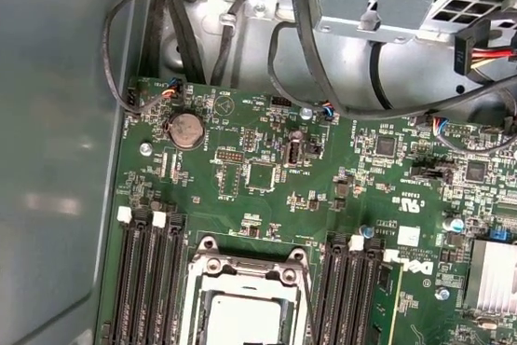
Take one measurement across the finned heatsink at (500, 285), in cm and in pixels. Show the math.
Real size ≈ 4.2 cm
Opposite edges: (499, 312), (504, 242)
Apparent size = √((504 − 499)² + (312 − 242)²) = 70 px
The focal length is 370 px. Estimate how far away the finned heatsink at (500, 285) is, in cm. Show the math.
Depth = focal length × real size / apparent size = 370 × 4.2 / 70 = 22.2 cm
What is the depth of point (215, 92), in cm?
22.7
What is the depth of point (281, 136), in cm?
22.7
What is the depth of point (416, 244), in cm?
22.8
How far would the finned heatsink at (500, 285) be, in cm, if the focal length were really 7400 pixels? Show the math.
Depth = focal length × real size / apparent size = 7400 × 4.2 / 70 = 444.0 cm
